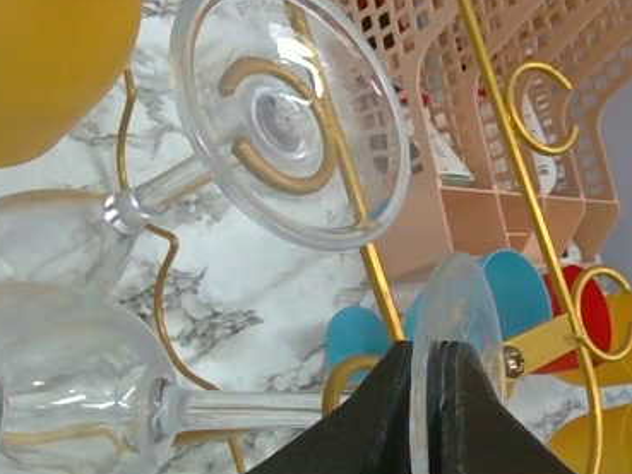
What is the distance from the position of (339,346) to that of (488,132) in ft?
0.83

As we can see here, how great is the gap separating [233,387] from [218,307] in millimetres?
59

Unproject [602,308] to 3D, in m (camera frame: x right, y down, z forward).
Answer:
(0.236, 0.059, 0.582)

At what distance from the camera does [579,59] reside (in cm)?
76.9

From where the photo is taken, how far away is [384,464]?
8.3 cm

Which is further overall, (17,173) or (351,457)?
(17,173)

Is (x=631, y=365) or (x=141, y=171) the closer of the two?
(x=141, y=171)

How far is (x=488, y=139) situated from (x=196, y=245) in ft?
0.97

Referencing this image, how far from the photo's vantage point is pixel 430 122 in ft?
2.31

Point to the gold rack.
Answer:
(500, 105)

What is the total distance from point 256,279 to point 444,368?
0.47 meters

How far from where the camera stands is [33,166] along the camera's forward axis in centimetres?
50.4

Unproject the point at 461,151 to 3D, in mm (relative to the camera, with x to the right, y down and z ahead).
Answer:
(137, -80, 686)

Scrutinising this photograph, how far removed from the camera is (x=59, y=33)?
0.26 metres

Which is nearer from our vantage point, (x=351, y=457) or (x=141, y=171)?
(x=351, y=457)

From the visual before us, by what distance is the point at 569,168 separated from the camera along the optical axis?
2.548 ft

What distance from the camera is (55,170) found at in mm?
513

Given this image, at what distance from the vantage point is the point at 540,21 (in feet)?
2.34
